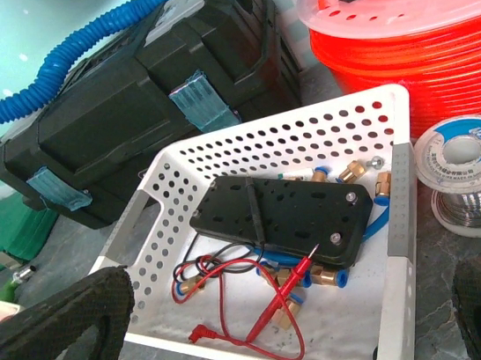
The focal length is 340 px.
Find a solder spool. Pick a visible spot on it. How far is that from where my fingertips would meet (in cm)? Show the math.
Where the fingertips would meet: at (282, 281), depth ≈ 9.6 cm
Solder spool: at (469, 155), depth ≈ 22.1 cm
Ahead = object depth - fingertip depth = 22.1 - 9.6 = 12.5 cm
Right of the fingertips ≈ 12.2 cm
Down from the fingertips ≈ -3.8 cm
Straight-line distance = sqrt(ahead^2 + right^2 + down^2) = sqrt(12.5^2 + 12.2^2 + (-3.8)^2) = 17.9 cm
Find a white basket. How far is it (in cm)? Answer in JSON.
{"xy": [357, 127], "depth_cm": 30.4}
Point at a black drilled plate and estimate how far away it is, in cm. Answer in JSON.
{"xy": [302, 212], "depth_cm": 30.5}
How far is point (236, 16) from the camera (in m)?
0.337
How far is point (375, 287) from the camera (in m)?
0.258
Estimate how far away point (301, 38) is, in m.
0.534
